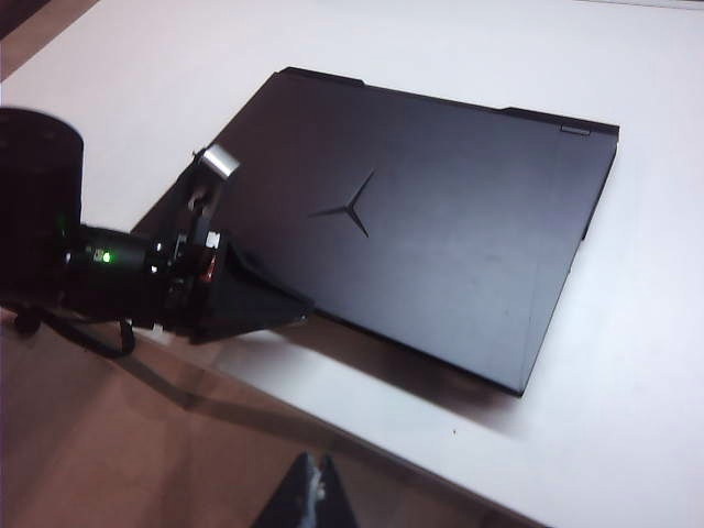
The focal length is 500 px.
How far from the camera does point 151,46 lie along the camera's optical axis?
0.699m

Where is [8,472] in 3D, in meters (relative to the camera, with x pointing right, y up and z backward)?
(-0.849, -0.510, -1.208)

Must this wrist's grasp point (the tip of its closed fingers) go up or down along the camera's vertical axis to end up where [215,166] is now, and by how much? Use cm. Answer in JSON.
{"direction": "up", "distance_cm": 10.2}

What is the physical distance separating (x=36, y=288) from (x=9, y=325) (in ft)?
4.758

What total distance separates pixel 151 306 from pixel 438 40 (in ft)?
1.491

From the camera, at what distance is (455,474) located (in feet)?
1.066

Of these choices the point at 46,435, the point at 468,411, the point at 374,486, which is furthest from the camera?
the point at 46,435

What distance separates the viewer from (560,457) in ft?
1.048

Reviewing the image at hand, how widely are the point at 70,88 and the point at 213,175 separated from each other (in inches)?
18.61

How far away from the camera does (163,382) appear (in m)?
1.225

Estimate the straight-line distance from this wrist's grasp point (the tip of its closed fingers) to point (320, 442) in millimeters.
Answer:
1077

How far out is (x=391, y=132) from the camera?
476mm

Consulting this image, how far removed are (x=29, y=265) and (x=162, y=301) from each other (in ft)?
0.240

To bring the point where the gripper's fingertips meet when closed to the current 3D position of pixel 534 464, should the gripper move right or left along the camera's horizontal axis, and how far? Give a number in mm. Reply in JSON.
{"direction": "right", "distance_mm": 120}

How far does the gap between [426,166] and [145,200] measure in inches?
11.63

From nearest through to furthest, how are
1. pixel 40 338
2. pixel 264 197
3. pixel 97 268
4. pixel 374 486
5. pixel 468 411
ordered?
pixel 97 268 → pixel 468 411 → pixel 264 197 → pixel 374 486 → pixel 40 338

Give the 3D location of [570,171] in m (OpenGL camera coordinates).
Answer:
(0.173, 0.075, -0.411)

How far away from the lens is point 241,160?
0.498 metres

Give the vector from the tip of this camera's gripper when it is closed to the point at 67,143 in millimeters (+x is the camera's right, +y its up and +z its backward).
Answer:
(-144, 100, -168)

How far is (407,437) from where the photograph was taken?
343 mm

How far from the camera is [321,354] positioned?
389mm

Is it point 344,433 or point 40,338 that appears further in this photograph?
point 40,338

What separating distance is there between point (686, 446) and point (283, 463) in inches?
36.64

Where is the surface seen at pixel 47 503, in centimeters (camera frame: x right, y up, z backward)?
(-71.4, -55.4, -114.9)

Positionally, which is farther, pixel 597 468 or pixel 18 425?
pixel 18 425

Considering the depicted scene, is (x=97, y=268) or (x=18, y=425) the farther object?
(x=18, y=425)

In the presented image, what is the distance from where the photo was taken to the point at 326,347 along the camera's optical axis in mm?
393
